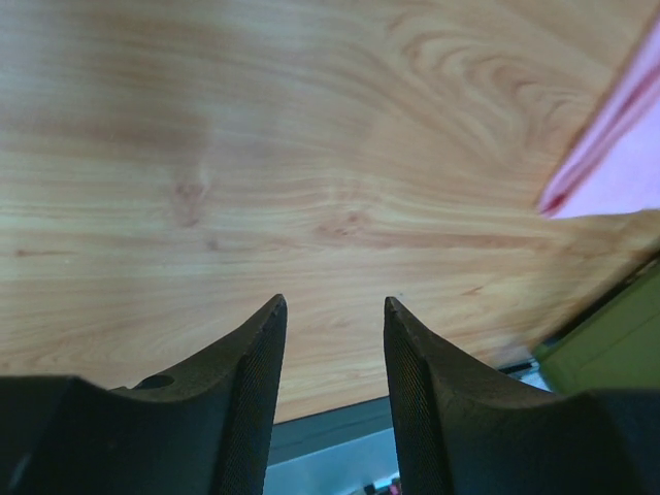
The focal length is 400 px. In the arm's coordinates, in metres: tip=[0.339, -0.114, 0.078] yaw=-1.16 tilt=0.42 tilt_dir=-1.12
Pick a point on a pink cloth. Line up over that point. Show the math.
Pink cloth: pixel (608, 175)
Going straight down, the gripper lands at: (275, 191)
Offset right in the image ≈ 0.253 m
Offset up in the image ≈ -0.060 m, after correcting for the viewing angle (in raw pixels, the point is above the landing spot)
Image right, in the arm's axes = (cos(yaw), sin(yaw)) = (cos(-1.16), sin(-1.16)) = (0.399, -0.917)
Image up, in the arm's axes = (-sin(yaw), cos(yaw)) = (0.917, 0.399)
Move = offset right * image right + offset up * image up = 0.253 * (0.399, -0.917) + (-0.060) * (0.917, 0.399) = (0.046, -0.256) m
Target = tip + move = (0.339, -0.114) + (0.046, -0.256) = (0.385, -0.370) m
Distance to move = sqrt(0.046^2 + (-0.256)^2) = 0.260 m
Lined up before moving (within 0.02 m)? 0.260 >= 0.02, so no
